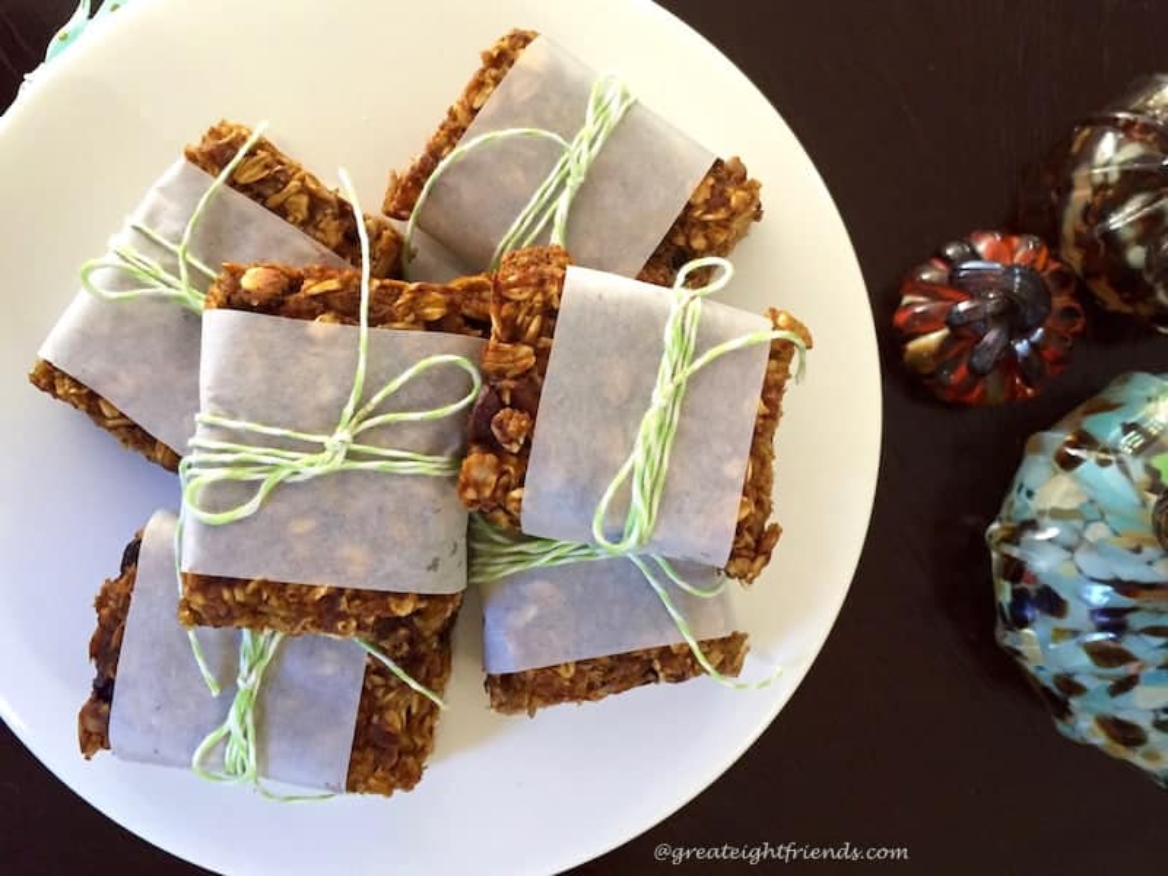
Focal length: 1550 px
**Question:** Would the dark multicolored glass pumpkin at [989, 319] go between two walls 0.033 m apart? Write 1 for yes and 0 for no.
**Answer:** 0

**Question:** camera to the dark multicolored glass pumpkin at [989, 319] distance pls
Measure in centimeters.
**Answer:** Looking through the camera, the dark multicolored glass pumpkin at [989, 319] is about 47.6 cm away.

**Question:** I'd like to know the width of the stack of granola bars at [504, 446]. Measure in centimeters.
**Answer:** The stack of granola bars at [504, 446] is approximately 17.8 cm in width.

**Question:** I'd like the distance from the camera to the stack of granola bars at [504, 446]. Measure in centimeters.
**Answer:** The camera is separated from the stack of granola bars at [504, 446] by 38.5 cm.

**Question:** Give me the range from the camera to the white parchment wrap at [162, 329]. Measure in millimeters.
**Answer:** From where the picture was taken, the white parchment wrap at [162, 329] is about 405 mm away.

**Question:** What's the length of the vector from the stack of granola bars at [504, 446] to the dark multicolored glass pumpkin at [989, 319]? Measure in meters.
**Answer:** The direct distance between the stack of granola bars at [504, 446] and the dark multicolored glass pumpkin at [989, 319] works out to 0.175 m.

